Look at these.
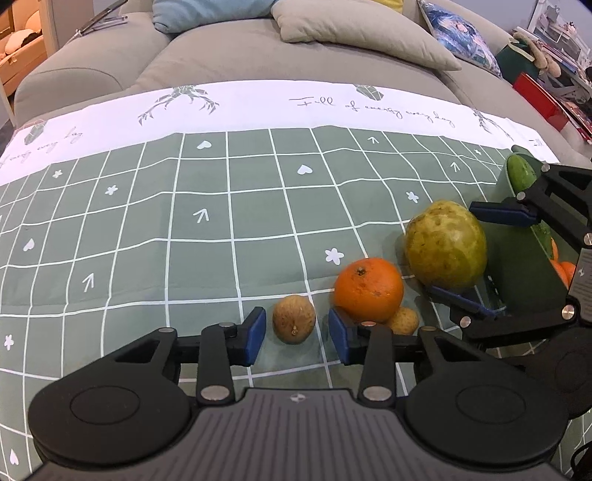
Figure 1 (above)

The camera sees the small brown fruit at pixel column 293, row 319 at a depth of 6 in.
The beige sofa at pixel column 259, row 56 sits 17 in from the camera.
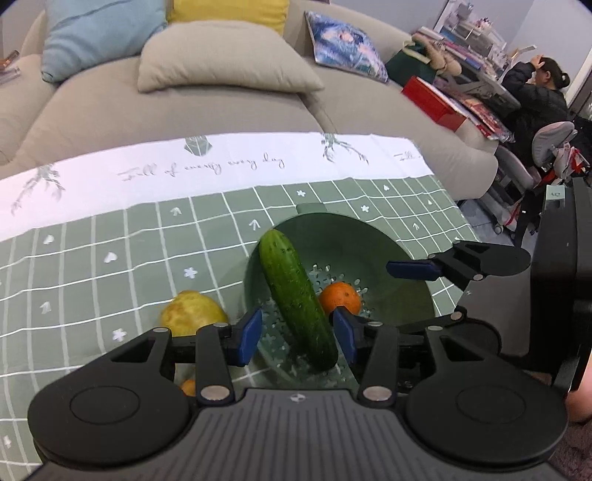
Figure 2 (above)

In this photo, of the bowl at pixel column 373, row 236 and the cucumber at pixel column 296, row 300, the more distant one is the bowl.
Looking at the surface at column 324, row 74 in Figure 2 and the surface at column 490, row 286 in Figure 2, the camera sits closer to the surface at column 490, row 286 in Figure 2.
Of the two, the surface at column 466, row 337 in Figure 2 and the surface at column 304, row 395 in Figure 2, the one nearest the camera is the surface at column 304, row 395 in Figure 2.
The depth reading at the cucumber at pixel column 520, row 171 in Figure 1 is 7 in.
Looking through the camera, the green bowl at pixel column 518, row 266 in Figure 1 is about 6 in away.
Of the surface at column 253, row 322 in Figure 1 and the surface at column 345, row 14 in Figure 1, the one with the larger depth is the surface at column 345, row 14 in Figure 1.
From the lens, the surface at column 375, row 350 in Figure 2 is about 3 in away.
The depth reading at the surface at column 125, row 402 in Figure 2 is 2 in.
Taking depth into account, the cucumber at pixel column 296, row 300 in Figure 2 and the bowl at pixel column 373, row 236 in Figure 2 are 5 in apart.
